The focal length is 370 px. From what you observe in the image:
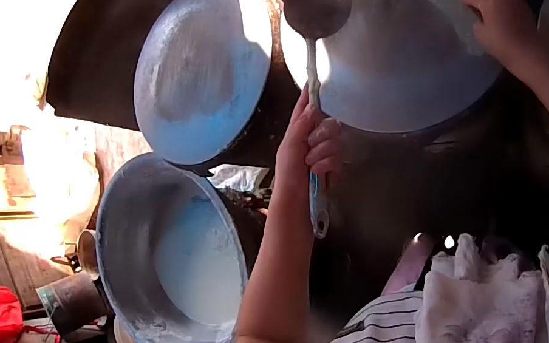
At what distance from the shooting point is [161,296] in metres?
1.07

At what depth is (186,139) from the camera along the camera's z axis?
2.293ft

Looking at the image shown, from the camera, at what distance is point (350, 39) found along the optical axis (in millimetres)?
518

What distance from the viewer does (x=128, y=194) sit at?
1.02 m

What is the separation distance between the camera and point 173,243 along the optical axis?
1.08 m

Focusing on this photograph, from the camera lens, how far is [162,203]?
1.07 metres

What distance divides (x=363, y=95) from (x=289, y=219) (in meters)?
0.21

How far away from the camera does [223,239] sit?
3.262 feet

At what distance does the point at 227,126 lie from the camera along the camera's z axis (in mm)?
649

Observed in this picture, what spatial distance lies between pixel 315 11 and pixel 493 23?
0.23m

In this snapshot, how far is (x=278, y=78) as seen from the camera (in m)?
0.60

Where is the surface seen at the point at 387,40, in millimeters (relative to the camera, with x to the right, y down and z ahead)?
(158, -185, 488)

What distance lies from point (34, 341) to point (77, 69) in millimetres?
1530

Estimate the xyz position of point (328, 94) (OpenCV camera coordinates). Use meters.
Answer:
(0.080, -0.113, 0.540)

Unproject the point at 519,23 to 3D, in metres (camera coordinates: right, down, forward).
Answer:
(0.277, -0.165, 0.334)

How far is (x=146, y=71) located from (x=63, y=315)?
1.44m

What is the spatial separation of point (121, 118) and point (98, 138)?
4.748 ft
